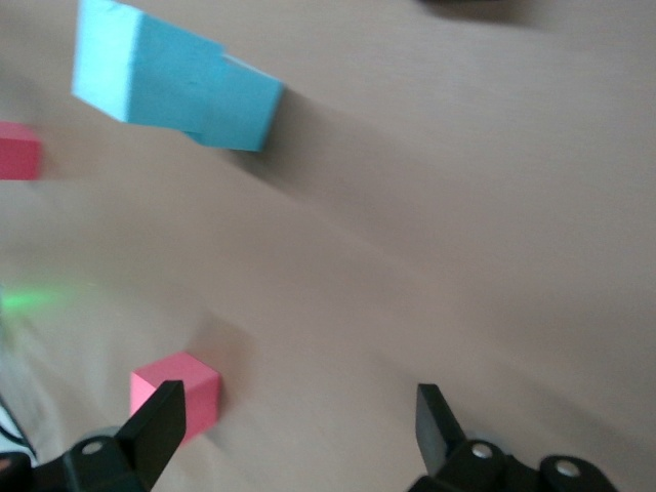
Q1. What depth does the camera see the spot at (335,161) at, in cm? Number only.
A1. 29.3

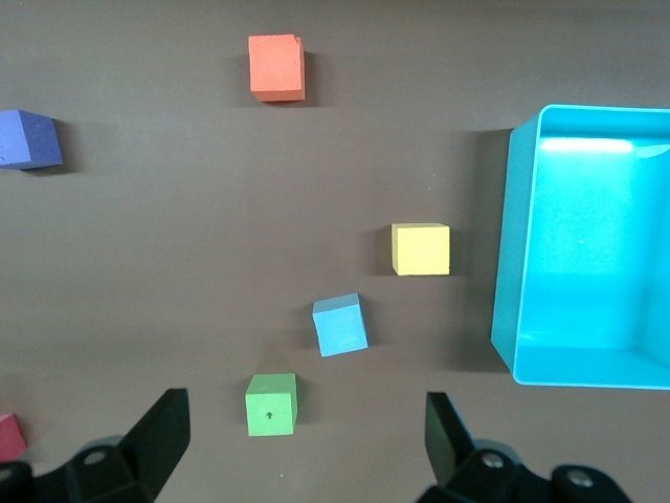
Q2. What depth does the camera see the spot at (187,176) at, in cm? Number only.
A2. 54.7

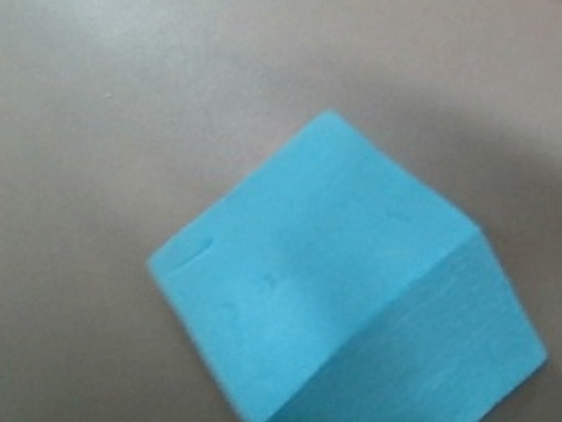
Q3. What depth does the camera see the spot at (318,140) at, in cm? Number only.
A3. 18.9

